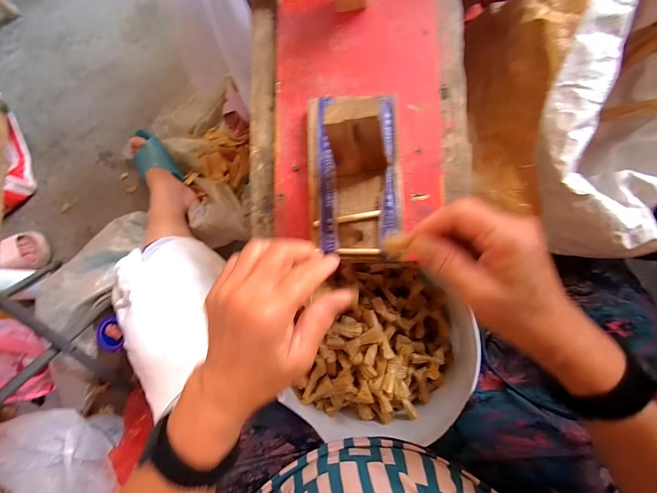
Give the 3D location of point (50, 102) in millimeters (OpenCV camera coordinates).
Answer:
(-795, -412, 887)

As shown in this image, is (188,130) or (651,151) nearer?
(651,151)

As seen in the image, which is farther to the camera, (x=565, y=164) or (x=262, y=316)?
(x=565, y=164)

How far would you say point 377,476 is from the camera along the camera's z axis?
12.09 inches

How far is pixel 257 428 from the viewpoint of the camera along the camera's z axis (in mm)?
386

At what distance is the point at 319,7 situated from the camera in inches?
13.23

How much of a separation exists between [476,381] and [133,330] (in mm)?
473

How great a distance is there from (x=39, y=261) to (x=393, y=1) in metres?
1.00

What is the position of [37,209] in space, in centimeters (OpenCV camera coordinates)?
(-80.6, -10.3, 86.0)

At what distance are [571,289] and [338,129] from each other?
1.268 ft

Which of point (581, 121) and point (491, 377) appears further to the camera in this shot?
point (491, 377)

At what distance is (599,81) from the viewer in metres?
0.28

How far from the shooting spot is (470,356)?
0.41 meters

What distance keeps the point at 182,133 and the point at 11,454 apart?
2.331 feet

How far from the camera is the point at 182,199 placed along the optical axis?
2.377 feet

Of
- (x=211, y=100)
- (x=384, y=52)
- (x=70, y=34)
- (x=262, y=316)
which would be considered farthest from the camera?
(x=70, y=34)

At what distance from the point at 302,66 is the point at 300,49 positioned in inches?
0.79

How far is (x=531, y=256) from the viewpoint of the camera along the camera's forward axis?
0.19 meters

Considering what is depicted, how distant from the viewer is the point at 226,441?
22.1 centimetres

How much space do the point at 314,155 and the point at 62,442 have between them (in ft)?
2.19

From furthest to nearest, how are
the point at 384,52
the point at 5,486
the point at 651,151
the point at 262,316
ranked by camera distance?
the point at 5,486
the point at 651,151
the point at 384,52
the point at 262,316

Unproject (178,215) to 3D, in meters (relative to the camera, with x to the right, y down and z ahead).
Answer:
(-0.337, -0.069, 0.696)

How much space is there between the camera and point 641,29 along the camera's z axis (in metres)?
0.40
